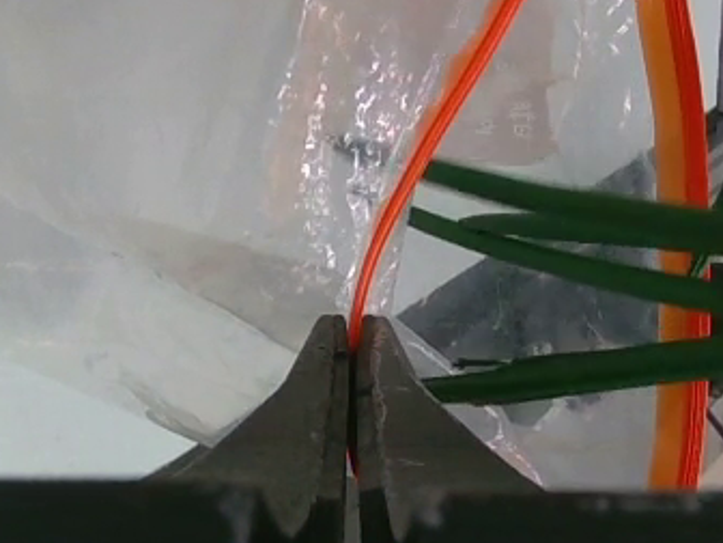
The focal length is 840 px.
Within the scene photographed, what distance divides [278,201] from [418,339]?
0.16 meters

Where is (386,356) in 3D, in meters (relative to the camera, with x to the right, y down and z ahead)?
(0.004, 0.012, 0.121)

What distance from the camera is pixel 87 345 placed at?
0.36 meters

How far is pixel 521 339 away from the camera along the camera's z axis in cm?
60.4

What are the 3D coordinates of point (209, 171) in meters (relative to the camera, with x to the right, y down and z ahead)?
(-0.069, -0.046, 0.381)

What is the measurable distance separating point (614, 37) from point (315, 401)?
0.53 metres

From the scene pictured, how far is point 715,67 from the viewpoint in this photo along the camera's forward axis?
0.76 m

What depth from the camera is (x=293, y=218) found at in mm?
413

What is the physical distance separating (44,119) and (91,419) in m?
0.13

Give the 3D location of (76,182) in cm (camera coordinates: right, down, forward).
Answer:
(-11.6, -3.6, 34.0)

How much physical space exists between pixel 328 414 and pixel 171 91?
11.23 inches

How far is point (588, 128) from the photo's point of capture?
0.59 metres

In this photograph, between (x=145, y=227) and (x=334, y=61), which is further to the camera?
(x=334, y=61)

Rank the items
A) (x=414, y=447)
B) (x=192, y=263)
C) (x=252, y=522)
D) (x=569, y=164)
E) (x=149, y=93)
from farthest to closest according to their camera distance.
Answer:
(x=569, y=164), (x=192, y=263), (x=149, y=93), (x=414, y=447), (x=252, y=522)

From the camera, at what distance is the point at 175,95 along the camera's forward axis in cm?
36.0

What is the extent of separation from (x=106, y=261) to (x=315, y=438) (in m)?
0.29

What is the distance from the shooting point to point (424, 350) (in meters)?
0.53

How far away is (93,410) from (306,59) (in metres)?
0.19

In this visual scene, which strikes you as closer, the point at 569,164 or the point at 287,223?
the point at 287,223

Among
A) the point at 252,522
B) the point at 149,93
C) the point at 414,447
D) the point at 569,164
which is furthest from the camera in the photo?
the point at 569,164

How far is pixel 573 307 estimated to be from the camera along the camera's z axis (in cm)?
63.5

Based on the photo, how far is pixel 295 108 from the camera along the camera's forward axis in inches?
15.77

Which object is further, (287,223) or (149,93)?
(287,223)
